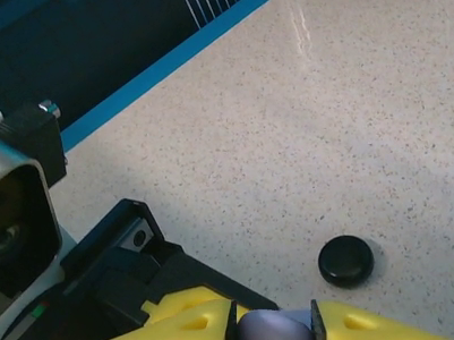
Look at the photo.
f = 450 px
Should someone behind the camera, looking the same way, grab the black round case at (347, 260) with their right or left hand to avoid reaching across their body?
Right.

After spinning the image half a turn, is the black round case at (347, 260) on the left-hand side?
Yes.

